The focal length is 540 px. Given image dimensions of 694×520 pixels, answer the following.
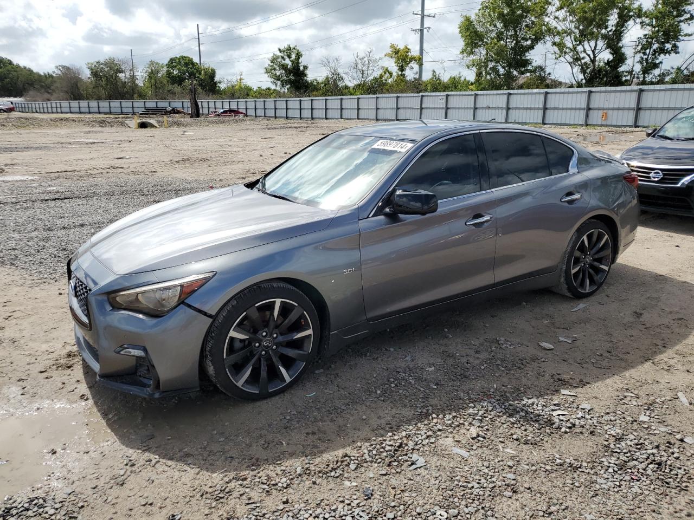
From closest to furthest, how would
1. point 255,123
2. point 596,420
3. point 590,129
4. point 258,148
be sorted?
point 596,420
point 258,148
point 590,129
point 255,123

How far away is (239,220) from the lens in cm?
375

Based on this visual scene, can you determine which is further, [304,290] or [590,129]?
[590,129]

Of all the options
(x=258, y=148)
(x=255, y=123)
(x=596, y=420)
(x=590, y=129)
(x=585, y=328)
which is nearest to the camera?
(x=596, y=420)

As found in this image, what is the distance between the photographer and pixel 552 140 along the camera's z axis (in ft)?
16.3

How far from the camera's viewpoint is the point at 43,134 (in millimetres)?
31750

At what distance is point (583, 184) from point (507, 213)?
102 cm

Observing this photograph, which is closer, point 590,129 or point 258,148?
point 258,148

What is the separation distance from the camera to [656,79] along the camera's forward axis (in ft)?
172

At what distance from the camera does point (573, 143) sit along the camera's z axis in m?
5.19

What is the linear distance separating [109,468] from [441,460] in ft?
5.80

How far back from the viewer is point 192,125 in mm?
41219

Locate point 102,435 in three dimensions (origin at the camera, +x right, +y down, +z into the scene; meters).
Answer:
(-1.42, 1.02, 3.16)

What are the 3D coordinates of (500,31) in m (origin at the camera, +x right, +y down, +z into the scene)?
(18.08, -26.97, 64.31)

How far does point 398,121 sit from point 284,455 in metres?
3.21

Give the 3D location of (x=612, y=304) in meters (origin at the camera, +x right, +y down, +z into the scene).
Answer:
(2.49, 0.41, 5.09)

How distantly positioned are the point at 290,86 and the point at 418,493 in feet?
250

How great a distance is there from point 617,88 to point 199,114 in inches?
1547

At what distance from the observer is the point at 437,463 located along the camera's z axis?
9.55 feet

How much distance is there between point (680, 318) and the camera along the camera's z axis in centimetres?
479

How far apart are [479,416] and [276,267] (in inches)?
60.3

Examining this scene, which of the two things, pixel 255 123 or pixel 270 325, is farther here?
pixel 255 123

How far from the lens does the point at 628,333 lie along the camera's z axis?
450cm
